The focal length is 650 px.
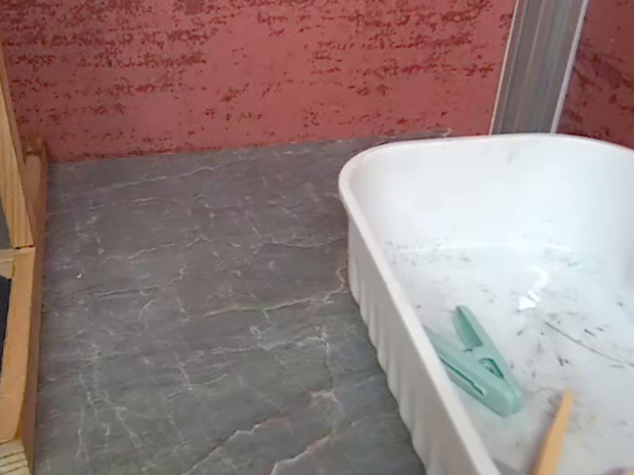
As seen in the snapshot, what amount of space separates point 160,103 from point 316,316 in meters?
0.21

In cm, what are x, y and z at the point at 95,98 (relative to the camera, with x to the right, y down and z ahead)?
(-16.4, -9.6, 45.5)

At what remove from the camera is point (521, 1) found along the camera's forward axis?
507mm

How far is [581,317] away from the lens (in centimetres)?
36.7

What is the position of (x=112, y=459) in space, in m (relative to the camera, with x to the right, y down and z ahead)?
(-0.087, 0.087, 0.266)

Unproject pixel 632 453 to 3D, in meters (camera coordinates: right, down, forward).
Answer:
(0.123, 0.081, 0.299)

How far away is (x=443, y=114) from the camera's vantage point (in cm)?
54.4

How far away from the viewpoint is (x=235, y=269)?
38.1cm

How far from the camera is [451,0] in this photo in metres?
0.50

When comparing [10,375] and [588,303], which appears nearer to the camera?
[10,375]

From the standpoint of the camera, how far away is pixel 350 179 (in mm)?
339

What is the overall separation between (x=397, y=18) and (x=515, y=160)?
15.8 cm

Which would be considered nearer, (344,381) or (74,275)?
(344,381)

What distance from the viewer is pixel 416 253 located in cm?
39.6

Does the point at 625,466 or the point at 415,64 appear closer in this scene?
the point at 625,466

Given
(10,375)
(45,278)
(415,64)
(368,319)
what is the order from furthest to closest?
1. (415,64)
2. (45,278)
3. (368,319)
4. (10,375)

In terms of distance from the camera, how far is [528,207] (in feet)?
1.31

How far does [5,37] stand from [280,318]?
0.27m

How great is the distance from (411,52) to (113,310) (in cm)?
29.5

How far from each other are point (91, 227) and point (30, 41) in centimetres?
13.4

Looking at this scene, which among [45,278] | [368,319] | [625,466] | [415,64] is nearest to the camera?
[625,466]

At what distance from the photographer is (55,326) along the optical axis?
32.5 cm

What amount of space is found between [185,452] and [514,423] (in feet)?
0.46
